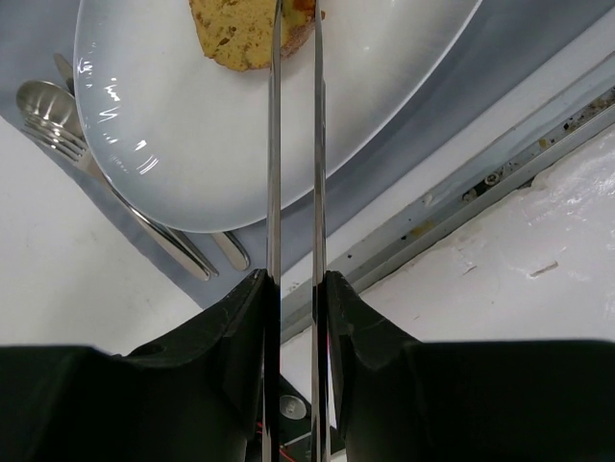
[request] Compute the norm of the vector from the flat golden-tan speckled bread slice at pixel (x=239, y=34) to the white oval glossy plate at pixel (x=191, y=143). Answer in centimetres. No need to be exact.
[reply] about 9 cm
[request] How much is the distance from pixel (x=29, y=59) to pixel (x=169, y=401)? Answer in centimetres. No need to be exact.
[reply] about 35 cm
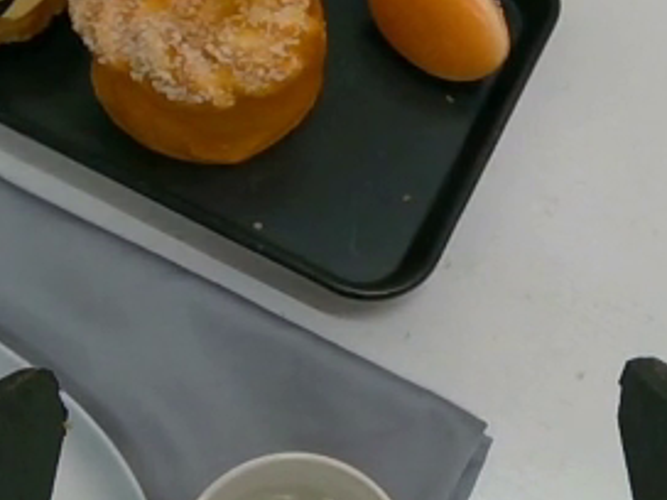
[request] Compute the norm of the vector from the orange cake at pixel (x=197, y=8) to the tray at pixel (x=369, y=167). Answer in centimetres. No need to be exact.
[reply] about 12 cm
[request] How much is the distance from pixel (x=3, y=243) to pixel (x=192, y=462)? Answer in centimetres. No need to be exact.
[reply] about 13 cm
